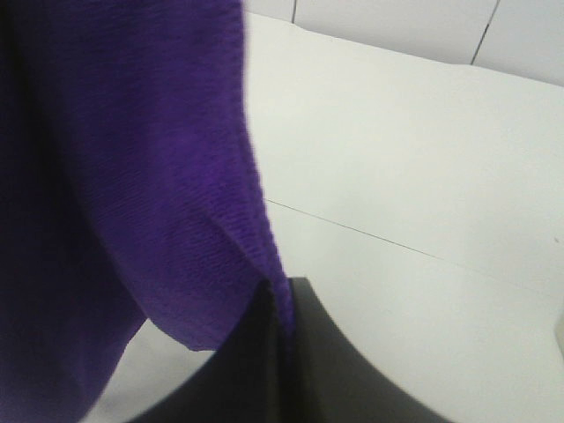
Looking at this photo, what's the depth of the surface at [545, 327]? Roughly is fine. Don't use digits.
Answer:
four hundred eleven millimetres
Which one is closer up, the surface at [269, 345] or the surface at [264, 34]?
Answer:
the surface at [269, 345]
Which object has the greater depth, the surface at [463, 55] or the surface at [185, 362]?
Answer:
the surface at [463, 55]
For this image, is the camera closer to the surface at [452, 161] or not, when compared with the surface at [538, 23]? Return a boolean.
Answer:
true
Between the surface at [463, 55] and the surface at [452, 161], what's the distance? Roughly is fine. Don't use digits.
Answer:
two hundred fifty-two millimetres
